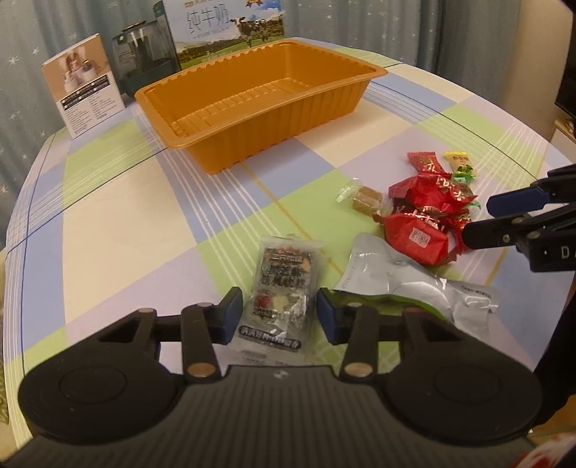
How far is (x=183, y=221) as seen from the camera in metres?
0.232

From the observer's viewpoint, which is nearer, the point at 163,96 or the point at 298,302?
the point at 298,302

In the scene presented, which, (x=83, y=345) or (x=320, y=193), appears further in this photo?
(x=320, y=193)

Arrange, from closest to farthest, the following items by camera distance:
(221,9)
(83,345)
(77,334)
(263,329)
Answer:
(83,345) → (263,329) → (77,334) → (221,9)

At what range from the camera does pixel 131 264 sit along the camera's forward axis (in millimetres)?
207

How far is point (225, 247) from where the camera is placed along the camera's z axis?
0.210 metres

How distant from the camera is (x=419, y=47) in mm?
1049

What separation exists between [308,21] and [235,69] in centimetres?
64.3

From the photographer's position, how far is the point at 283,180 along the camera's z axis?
0.252 meters

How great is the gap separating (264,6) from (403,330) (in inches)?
26.98

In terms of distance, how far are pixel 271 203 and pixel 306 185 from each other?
0.038 meters

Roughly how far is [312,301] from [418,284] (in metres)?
0.067

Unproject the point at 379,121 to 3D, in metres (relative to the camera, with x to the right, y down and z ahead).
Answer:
(0.129, -0.138, 0.311)

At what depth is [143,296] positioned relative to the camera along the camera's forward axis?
186mm

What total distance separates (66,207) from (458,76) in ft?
5.144

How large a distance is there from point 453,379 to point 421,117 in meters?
0.362

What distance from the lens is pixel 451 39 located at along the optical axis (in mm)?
901

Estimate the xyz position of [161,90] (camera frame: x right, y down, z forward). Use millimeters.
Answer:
(-168, -195, 319)

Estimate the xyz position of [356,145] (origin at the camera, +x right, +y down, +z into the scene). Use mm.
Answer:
(85, -91, 279)

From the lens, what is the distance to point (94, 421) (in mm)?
34

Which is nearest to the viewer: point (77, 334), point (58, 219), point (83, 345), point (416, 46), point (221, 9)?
point (83, 345)

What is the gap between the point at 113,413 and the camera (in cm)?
3.8

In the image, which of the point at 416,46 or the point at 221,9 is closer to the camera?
the point at 221,9
